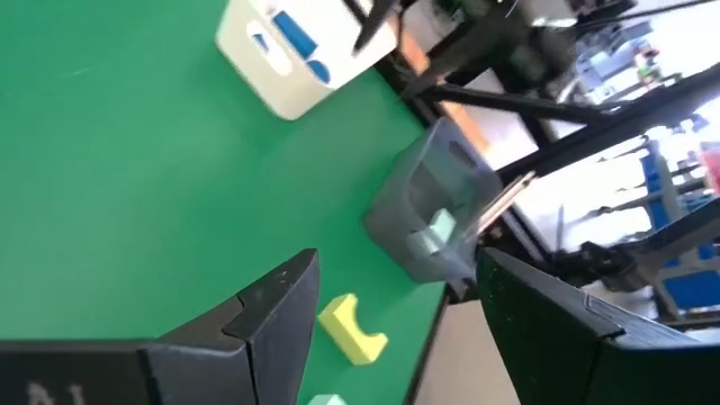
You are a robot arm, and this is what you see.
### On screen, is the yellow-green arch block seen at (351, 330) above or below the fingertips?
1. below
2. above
1

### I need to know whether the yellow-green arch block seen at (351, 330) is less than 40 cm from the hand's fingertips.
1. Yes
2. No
1

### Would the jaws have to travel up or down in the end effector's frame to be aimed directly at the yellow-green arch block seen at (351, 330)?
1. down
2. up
1

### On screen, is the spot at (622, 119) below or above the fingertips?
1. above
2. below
1

